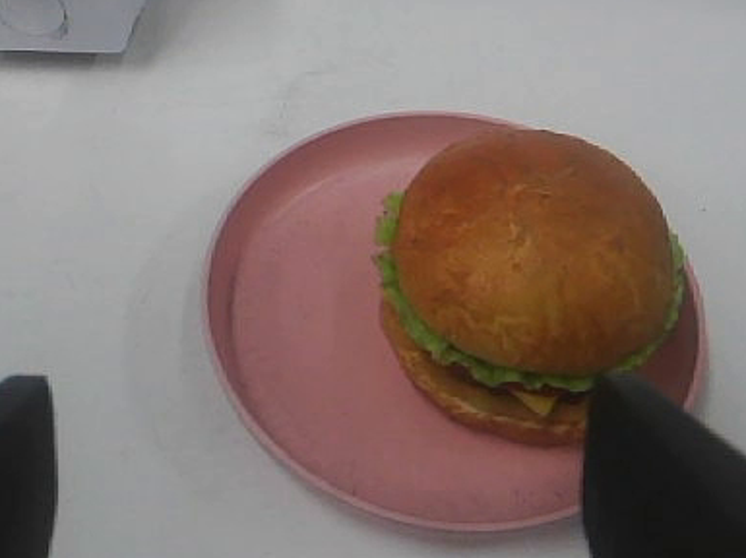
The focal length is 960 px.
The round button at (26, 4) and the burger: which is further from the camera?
The round button.
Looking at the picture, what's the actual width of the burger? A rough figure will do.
106 mm.
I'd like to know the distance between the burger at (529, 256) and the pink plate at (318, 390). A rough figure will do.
118 mm.
